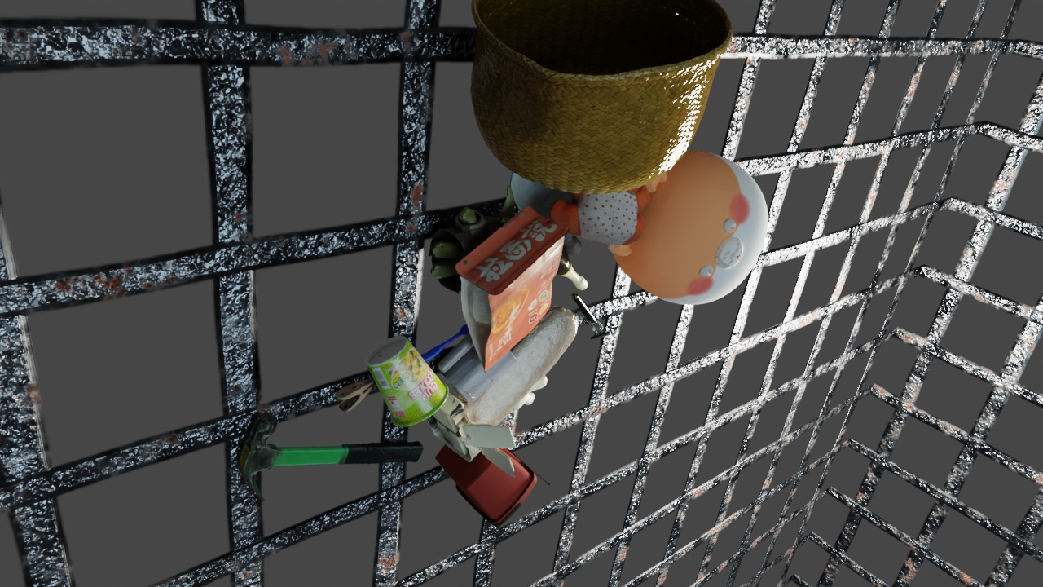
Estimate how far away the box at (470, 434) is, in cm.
120.5
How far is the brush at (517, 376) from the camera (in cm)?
130.1
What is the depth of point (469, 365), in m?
1.16
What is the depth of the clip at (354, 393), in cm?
111.4
